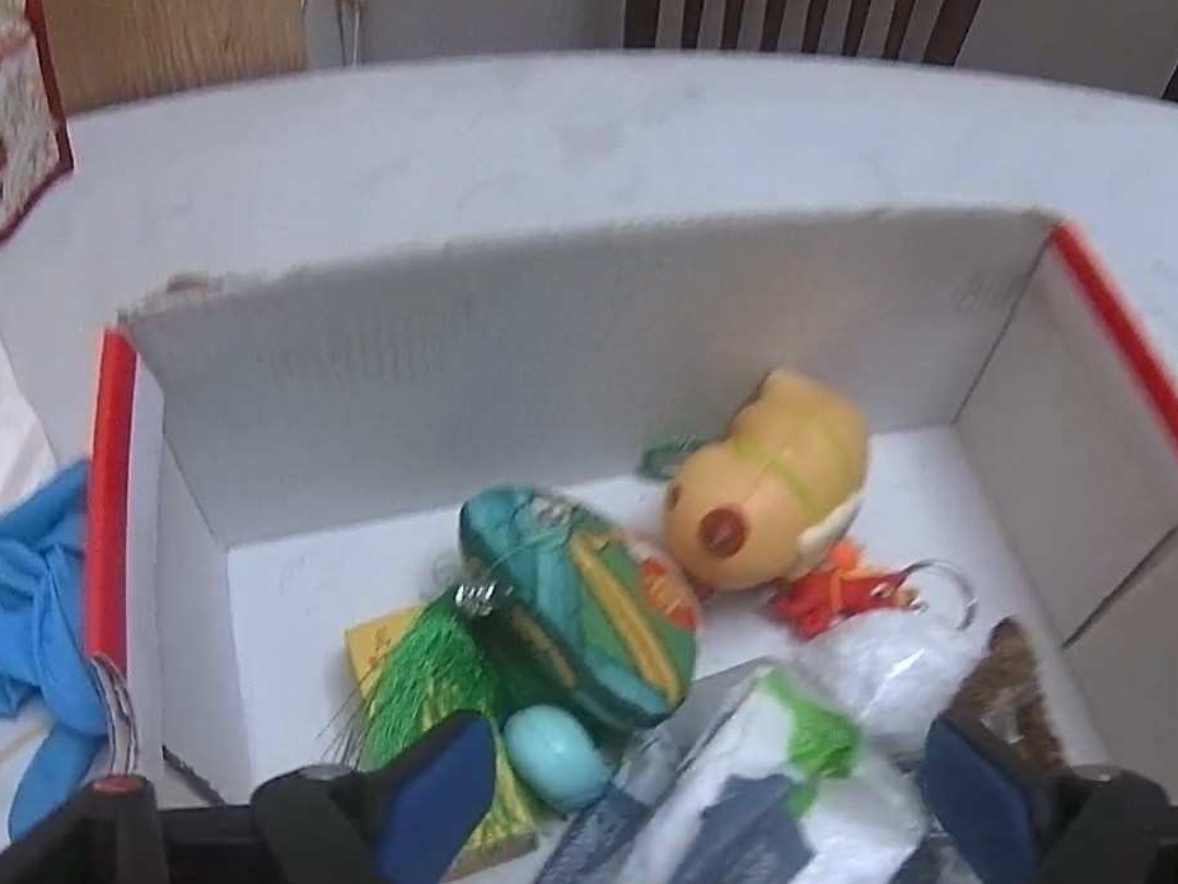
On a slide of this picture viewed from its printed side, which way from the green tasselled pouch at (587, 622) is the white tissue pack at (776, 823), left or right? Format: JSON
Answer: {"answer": "right"}
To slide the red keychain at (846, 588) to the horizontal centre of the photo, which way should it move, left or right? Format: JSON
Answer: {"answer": "left"}
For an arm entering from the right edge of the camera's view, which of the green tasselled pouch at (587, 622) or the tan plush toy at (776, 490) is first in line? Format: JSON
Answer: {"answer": "the tan plush toy"}
